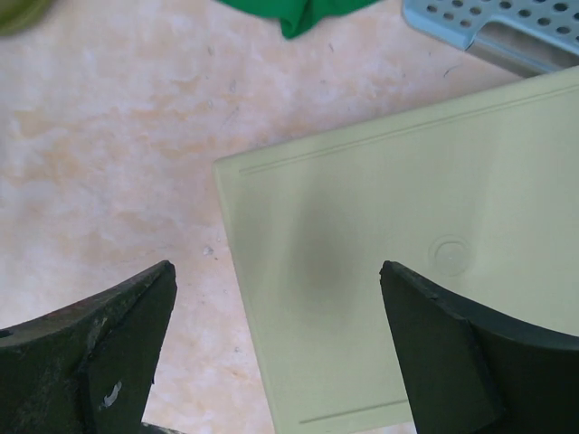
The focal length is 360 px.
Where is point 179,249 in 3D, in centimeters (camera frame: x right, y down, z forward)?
(-9.7, 2.6, 31.3)

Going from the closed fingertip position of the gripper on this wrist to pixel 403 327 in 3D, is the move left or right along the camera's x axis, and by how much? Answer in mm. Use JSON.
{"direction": "right", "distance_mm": 43}

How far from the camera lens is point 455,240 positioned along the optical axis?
21.8cm

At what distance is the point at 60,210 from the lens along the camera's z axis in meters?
0.32

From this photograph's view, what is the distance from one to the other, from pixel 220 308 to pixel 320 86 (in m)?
0.21

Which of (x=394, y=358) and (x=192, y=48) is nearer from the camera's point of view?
(x=394, y=358)

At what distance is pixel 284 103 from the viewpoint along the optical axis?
1.005 ft

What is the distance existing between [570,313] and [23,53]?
0.48 m

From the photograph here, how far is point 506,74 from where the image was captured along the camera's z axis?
29.4 centimetres

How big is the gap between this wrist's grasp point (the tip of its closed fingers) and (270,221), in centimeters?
7.8

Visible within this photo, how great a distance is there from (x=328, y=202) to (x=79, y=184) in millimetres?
236

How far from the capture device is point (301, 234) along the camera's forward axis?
223 mm

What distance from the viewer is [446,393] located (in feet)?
0.30

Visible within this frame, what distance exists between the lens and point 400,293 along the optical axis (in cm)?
12.6

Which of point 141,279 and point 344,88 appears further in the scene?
point 344,88

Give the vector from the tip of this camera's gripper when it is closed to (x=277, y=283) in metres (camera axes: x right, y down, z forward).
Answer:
(-0.004, 0.020, 0.076)

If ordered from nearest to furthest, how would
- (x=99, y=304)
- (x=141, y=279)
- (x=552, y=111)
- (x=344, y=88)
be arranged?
(x=99, y=304) → (x=141, y=279) → (x=552, y=111) → (x=344, y=88)

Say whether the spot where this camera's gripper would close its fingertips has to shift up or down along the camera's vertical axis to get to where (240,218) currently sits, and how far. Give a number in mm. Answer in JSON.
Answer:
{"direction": "up", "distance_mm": 21}

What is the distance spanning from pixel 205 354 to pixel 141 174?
0.17m

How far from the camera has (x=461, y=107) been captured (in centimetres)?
21.8

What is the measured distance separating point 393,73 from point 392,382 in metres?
0.24

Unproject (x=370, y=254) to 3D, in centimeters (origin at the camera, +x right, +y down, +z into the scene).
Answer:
(5.0, 2.1, 22.1)

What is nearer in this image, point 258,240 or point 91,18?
point 258,240

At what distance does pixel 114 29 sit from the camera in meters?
0.32

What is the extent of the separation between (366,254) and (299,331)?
2.53 inches

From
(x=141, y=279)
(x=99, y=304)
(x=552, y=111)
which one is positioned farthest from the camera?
(x=552, y=111)

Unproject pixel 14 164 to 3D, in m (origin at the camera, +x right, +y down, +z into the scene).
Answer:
(-0.253, -0.051, 0.322)
